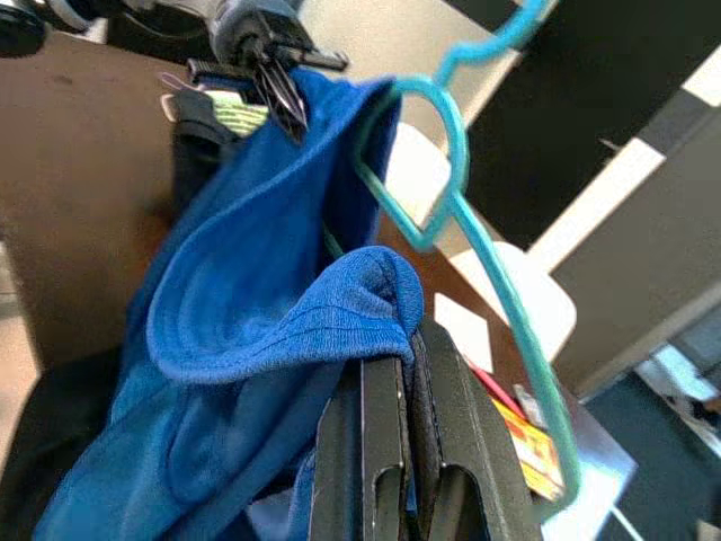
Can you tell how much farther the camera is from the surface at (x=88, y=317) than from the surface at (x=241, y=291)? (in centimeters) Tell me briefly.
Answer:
Just about 20 centimeters.
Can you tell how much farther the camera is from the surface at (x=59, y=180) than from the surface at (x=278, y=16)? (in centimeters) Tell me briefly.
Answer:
Just about 19 centimeters.
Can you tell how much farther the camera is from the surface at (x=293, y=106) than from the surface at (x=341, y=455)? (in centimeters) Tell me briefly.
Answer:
Just about 22 centimeters.
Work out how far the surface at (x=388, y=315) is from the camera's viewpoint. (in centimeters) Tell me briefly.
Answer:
Depth: 9 centimeters.
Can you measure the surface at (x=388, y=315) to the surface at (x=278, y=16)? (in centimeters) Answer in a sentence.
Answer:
They're about 31 centimeters apart.
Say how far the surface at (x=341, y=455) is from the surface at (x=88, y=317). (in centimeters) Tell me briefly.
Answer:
Just about 44 centimeters.
